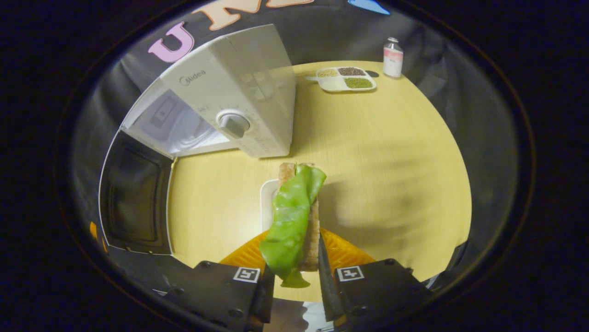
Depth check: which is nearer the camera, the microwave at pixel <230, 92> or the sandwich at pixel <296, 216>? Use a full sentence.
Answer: Of the sandwich at pixel <296, 216> and the microwave at pixel <230, 92>, the one nearer the lens is the sandwich.
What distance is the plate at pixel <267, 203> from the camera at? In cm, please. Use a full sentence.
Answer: Relative to the camera, the plate at pixel <267, 203> sits at a depth of 21.0 cm.
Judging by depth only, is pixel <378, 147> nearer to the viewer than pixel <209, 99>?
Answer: No
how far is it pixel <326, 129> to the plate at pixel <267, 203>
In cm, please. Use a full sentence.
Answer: The Euclidean distance from pixel <326, 129> to the plate at pixel <267, 203> measures 18.4 cm.
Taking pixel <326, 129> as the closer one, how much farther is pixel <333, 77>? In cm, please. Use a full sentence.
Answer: Relative to the camera, pixel <333, 77> is deeper than pixel <326, 129> by 5.3 cm.
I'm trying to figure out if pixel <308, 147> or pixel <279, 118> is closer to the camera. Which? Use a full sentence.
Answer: Of pixel <308, 147> and pixel <279, 118>, the one in front from the camera's view is pixel <279, 118>.
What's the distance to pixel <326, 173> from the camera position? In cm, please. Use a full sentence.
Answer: From the viewpoint of this photo, pixel <326, 173> is 23.1 cm away.
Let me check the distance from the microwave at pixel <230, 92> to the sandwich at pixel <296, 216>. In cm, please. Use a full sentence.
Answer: From the microwave at pixel <230, 92> to the sandwich at pixel <296, 216> it is 14.0 cm.
